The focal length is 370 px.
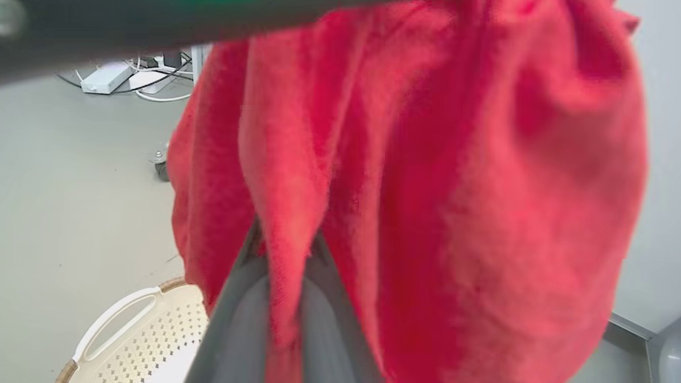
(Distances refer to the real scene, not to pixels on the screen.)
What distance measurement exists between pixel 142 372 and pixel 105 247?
28.6 centimetres

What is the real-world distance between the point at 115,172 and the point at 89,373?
55.0 cm

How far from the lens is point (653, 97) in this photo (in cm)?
47.3

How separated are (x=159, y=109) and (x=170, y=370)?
79.5cm

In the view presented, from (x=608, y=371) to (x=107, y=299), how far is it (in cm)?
84.3

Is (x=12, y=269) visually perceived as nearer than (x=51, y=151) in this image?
Yes

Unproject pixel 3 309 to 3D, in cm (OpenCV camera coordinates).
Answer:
(-53.9, 19.1, 49.8)

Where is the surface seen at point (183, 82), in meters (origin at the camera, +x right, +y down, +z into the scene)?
(-0.534, -0.373, 1.169)

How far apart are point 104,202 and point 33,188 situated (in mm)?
172

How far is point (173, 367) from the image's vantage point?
19.19 inches

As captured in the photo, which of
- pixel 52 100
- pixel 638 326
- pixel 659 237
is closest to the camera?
pixel 659 237

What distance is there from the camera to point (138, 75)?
1132 mm

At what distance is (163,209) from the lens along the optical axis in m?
0.72

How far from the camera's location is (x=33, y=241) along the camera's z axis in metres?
0.60

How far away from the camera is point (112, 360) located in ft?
1.27

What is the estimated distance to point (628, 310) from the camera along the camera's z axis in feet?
2.05

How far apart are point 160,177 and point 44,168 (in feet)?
0.90

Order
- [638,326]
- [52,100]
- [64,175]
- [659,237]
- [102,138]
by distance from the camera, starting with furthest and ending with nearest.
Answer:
[52,100], [102,138], [64,175], [638,326], [659,237]

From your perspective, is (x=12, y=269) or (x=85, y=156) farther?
(x=85, y=156)

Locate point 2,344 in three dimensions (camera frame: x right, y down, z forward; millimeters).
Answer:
(-500, 229, 458)

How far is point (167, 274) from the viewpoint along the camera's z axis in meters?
0.61

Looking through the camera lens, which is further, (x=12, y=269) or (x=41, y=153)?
(x=41, y=153)

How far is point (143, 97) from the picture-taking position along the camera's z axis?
105.0 centimetres
